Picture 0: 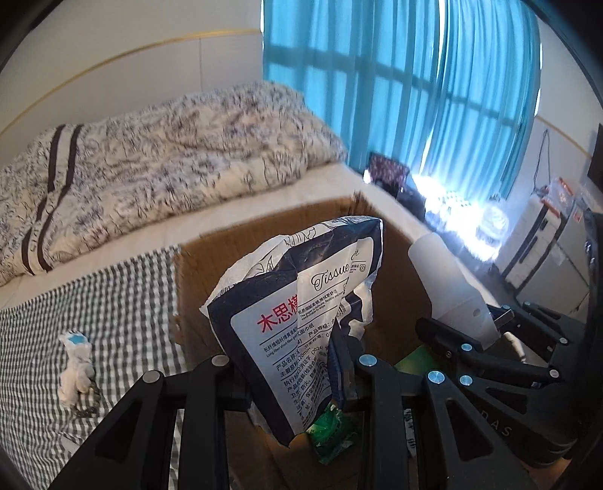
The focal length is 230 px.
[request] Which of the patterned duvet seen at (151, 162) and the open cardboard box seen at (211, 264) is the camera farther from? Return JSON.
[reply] {"estimate": "patterned duvet"}
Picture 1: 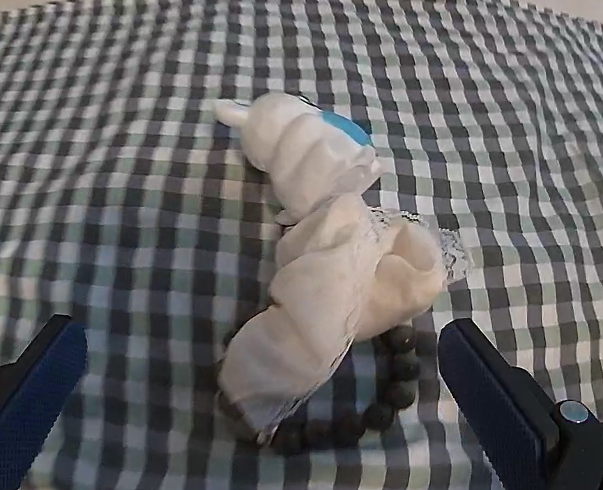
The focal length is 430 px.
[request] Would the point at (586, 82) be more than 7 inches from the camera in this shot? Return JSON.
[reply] {"estimate": true}
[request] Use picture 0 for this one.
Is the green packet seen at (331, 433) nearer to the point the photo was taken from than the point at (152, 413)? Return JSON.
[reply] {"estimate": false}
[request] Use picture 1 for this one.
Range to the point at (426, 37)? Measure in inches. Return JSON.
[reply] {"estimate_in": 10.5}
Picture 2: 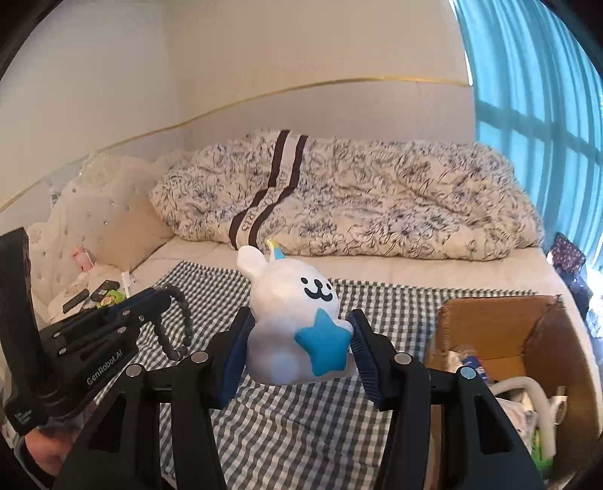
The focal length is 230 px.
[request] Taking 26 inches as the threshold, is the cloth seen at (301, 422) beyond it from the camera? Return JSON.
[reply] {"estimate": false}
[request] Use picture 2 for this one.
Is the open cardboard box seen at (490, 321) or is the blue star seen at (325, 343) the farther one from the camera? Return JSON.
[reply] {"estimate": "open cardboard box"}
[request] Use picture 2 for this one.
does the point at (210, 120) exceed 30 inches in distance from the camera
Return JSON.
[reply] {"estimate": true}
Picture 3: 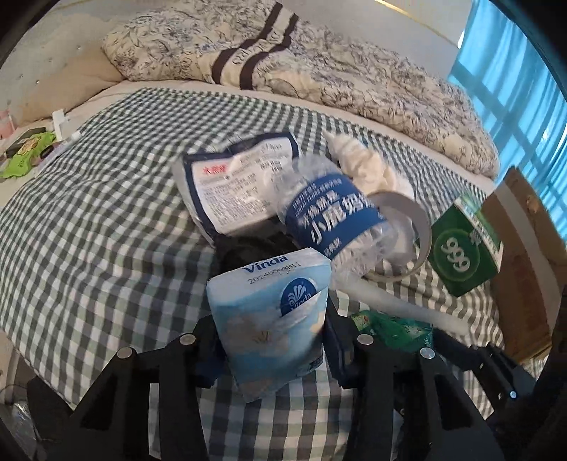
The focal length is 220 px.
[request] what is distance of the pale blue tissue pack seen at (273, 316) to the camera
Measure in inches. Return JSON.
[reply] {"estimate_in": 3.1}
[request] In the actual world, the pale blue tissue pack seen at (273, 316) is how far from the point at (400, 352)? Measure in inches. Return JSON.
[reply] {"estimate_in": 2.1}
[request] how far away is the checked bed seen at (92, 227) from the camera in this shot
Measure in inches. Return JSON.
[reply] {"estimate_in": 6.4}
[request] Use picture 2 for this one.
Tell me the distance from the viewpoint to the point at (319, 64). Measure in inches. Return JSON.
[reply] {"estimate_in": 39.6}
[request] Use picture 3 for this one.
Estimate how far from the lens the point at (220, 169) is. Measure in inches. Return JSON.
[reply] {"estimate_in": 6.8}
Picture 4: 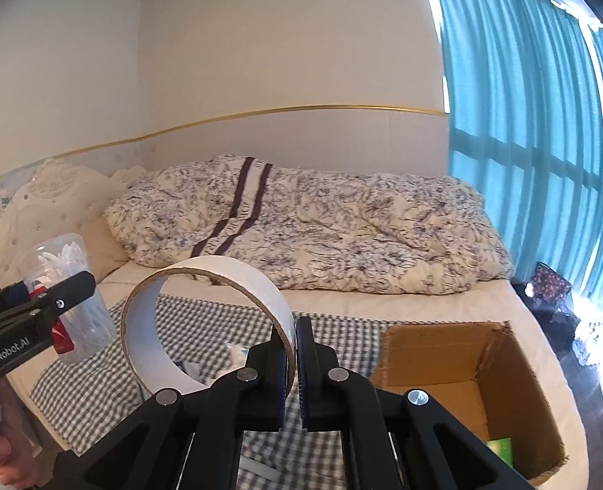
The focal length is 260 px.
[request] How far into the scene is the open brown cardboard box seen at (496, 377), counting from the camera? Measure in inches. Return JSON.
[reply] {"estimate_in": 12.0}
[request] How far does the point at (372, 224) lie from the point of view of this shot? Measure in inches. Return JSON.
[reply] {"estimate_in": 35.7}
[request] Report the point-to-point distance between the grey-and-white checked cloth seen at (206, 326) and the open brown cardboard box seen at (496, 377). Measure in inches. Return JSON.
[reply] {"estimate_in": 25.6}
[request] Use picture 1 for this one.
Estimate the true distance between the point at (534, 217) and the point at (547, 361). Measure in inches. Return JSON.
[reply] {"estimate_in": 3.0}
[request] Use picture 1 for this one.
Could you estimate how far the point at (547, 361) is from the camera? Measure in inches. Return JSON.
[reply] {"estimate_in": 6.6}
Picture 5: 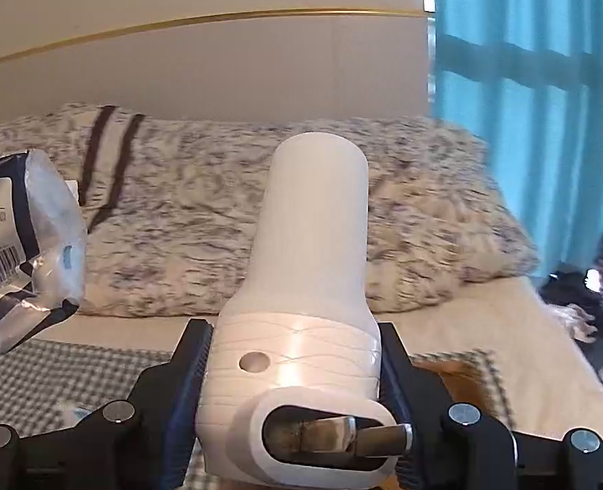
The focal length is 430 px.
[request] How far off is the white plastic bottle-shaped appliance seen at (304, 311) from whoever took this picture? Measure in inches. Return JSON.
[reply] {"estimate_in": 3.7}
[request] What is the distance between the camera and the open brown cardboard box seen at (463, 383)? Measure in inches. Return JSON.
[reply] {"estimate_in": 15.5}
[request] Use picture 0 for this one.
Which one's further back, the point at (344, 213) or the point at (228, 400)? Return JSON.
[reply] {"estimate": "point at (344, 213)"}
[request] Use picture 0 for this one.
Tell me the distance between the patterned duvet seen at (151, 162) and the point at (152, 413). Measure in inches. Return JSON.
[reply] {"estimate_in": 29.7}
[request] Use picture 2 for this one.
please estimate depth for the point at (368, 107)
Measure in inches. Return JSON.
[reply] {"estimate_in": 41.6}
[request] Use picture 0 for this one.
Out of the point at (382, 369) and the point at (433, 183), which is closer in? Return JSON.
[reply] {"estimate": "point at (382, 369)"}
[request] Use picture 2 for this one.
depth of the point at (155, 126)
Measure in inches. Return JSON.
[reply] {"estimate_in": 51.9}
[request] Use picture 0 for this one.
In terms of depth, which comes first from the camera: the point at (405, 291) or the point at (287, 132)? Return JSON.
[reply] {"estimate": "point at (405, 291)"}
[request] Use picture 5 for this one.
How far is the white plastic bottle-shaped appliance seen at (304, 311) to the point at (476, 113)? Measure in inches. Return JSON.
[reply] {"estimate_in": 61.8}
